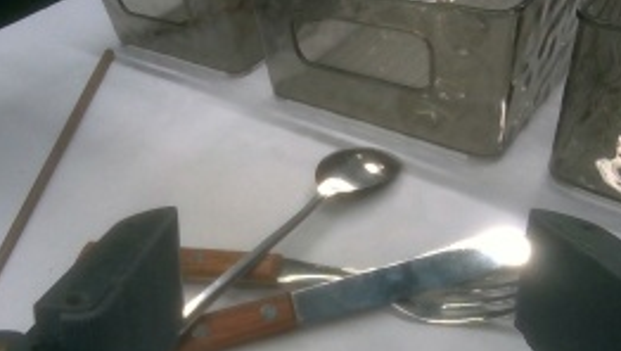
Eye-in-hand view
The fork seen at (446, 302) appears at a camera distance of 19 cm.
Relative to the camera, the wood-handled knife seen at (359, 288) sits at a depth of 20 cm.
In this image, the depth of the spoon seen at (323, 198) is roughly 25 cm.
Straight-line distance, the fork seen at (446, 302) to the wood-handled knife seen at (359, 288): 3 cm.
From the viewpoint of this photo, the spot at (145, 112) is 34 cm away.
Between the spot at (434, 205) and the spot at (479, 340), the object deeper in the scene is the spot at (434, 205).
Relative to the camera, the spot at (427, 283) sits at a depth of 20 cm.
